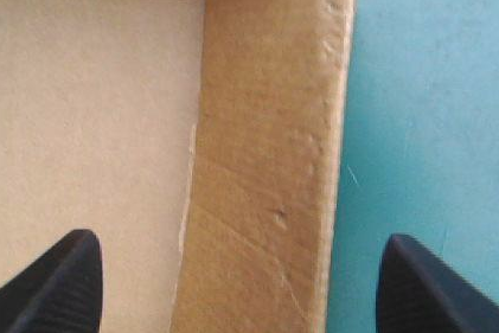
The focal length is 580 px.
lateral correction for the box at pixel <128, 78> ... left: 5.4 centimetres
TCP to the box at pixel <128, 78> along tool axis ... 17.8 centimetres
